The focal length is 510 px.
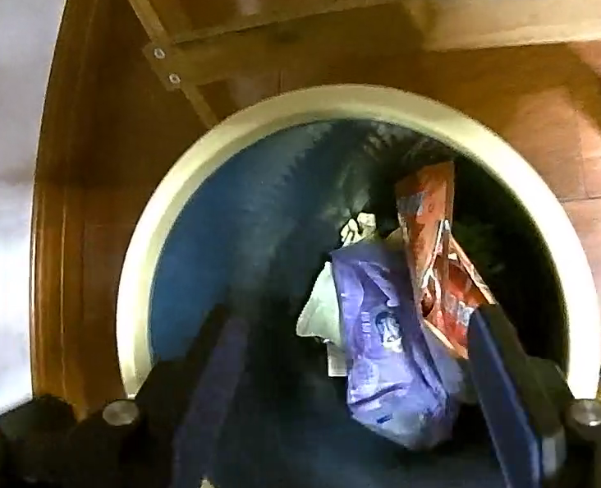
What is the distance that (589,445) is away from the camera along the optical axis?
0.069m

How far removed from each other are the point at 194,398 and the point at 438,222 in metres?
0.189

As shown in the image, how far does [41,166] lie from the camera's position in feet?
1.932

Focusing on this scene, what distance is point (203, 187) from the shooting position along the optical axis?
0.872 feet

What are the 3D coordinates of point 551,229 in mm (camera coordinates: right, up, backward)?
(107, 4, -198)

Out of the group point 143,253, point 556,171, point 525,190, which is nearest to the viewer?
point 525,190

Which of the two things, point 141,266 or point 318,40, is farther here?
point 318,40

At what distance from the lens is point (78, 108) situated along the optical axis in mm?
640

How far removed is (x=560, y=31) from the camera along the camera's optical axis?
0.962 feet

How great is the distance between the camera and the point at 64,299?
2.016 ft

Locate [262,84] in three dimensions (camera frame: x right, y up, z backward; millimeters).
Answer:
(-42, 165, -506)

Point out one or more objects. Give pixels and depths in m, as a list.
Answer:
- purple bag (396, 361): 0.341 m
- orange packet (438, 255): 0.256 m
- bin (142, 271): 0.270 m

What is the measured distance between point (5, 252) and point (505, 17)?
582 millimetres

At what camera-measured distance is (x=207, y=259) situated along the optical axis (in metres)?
0.309

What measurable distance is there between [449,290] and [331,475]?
15.7cm

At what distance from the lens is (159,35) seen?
0.403 m

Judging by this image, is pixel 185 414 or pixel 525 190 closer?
pixel 185 414

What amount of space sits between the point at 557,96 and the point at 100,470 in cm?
47.5
